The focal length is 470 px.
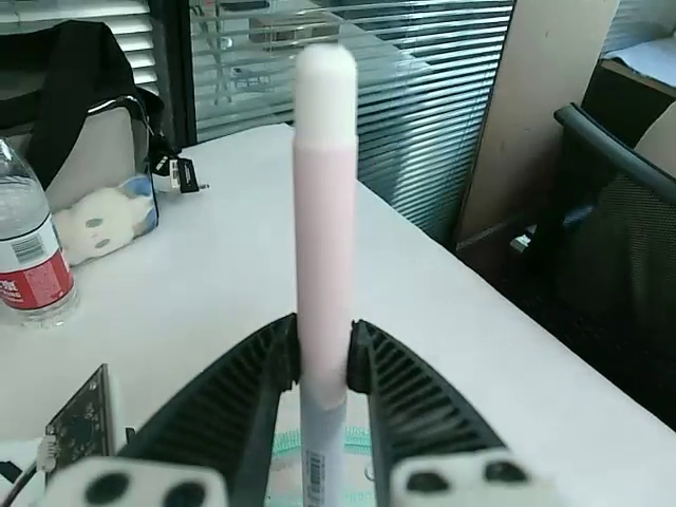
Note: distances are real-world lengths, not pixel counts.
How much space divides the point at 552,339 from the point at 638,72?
0.982m

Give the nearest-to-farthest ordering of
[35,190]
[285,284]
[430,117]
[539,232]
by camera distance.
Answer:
[35,190]
[285,284]
[539,232]
[430,117]

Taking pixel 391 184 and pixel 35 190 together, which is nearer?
pixel 35 190

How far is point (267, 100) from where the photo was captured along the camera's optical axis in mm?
847

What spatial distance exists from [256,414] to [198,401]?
12 mm

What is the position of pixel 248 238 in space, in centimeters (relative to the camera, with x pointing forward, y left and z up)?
(59.7, 12.5, 2.0)

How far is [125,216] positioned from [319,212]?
1.575 feet

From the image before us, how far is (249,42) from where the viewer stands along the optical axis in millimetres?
764

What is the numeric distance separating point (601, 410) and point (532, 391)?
71 mm

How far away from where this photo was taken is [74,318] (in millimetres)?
474

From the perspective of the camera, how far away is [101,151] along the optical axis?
47.2 cm

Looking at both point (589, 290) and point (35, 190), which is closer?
point (35, 190)

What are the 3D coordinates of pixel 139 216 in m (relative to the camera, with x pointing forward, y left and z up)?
(0.542, 0.237, 0.043)

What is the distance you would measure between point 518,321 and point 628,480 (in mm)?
186

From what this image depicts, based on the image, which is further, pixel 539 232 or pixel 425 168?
pixel 425 168

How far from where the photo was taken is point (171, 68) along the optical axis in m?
0.659

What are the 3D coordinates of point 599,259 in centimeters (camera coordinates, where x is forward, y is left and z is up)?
(68.7, -36.0, -0.8)

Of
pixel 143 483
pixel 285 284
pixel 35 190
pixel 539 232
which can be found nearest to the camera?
pixel 143 483

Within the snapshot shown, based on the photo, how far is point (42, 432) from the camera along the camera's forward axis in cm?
39.1

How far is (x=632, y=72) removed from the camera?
120.0 centimetres

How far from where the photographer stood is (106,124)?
458 millimetres

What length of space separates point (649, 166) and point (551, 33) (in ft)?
2.354

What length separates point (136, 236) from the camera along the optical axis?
0.556 metres
